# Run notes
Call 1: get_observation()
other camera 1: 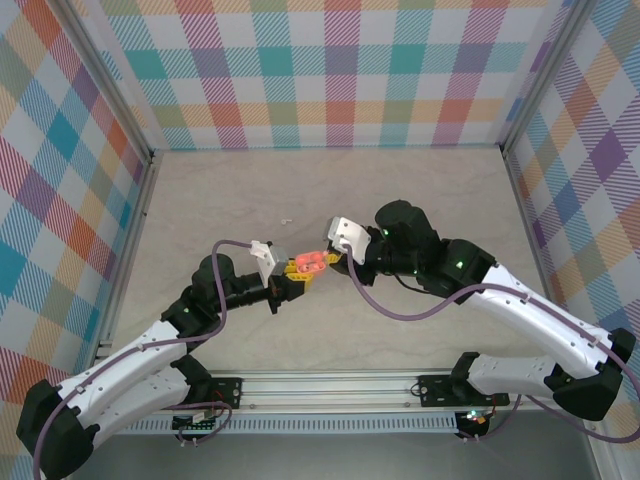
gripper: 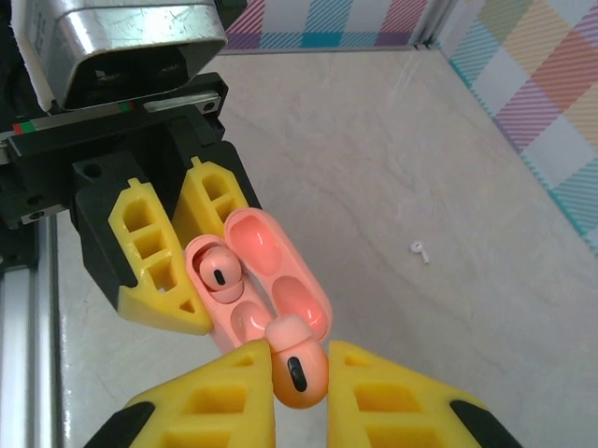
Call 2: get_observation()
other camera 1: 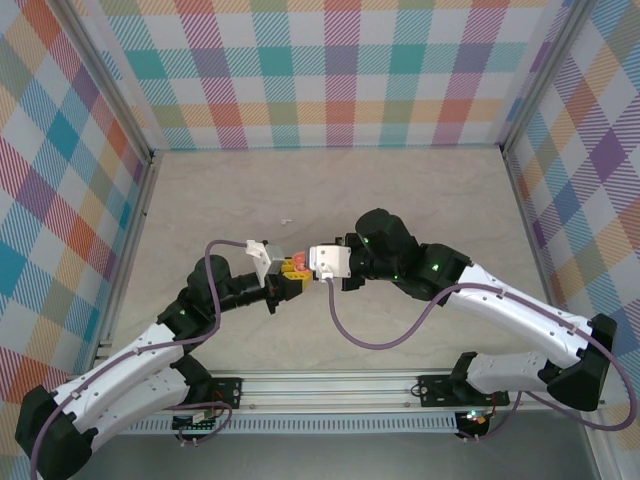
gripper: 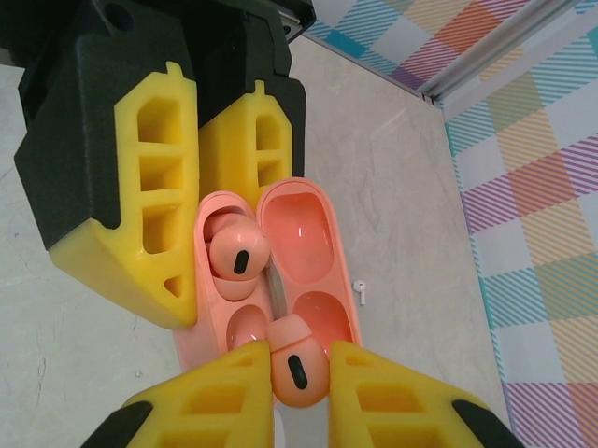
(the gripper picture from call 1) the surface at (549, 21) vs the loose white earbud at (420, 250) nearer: loose white earbud at (420, 250)
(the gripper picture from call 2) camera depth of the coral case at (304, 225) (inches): 4.0
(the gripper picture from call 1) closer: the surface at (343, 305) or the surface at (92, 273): surface at (92, 273)
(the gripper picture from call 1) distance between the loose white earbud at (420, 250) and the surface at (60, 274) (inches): 16.6
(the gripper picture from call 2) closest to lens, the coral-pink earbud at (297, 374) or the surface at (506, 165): coral-pink earbud at (297, 374)
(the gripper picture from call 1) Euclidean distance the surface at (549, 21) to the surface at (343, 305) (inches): 22.2
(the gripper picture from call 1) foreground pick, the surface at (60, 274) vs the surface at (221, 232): surface at (221, 232)
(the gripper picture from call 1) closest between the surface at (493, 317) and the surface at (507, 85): surface at (493, 317)
